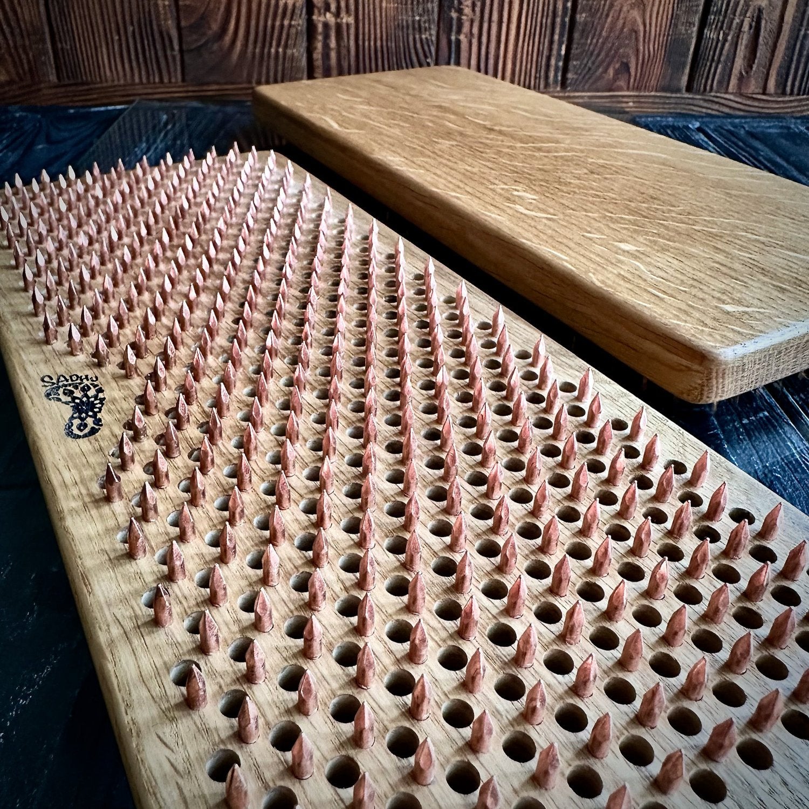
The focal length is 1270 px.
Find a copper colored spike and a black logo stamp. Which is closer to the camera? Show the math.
Copper colored spike: pixel (651, 706), depth ≈ 35.4 cm
Black logo stamp: pixel (77, 401), depth ≈ 46.8 cm
Depths: 35.4 < 46.8
Closer to the camera: copper colored spike
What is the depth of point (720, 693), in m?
0.365
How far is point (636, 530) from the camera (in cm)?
40.7
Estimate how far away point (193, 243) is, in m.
0.583
